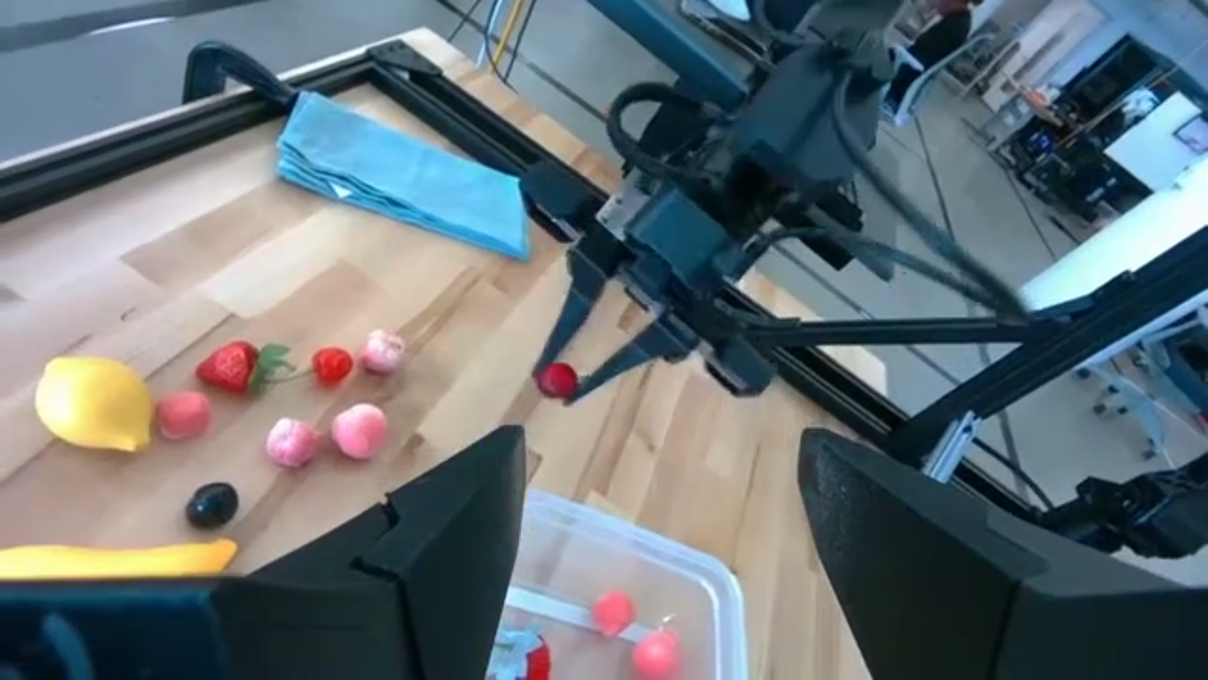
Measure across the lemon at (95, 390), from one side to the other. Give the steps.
Actual size ≈ 4.7 cm
Edges: (90, 447), (98, 357)
Apparent size = √((98 - 90)² + (447 - 357)²) = 90 px
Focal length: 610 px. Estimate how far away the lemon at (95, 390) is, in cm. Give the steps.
Depth = focal length × actual size / apparent size = 610 × 4.7 / 90 = 31.9 cm
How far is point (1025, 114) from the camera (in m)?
4.697
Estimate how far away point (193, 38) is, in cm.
183.2
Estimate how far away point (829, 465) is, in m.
0.094
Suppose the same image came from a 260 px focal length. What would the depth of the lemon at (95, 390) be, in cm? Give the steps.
Depth = focal length × actual size / apparent size = 260 × 4.7 / 90 = 13.6 cm
